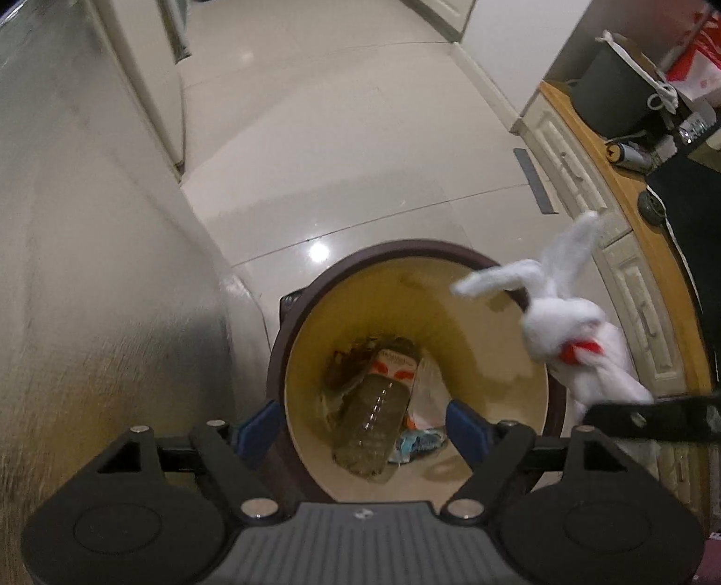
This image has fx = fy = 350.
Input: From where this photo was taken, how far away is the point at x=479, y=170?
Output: 94.1 centimetres.
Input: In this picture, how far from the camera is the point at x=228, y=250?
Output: 80.3 centimetres.
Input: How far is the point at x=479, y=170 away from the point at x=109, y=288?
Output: 98.5 centimetres.
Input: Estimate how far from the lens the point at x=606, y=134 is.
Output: 71.5 centimetres.
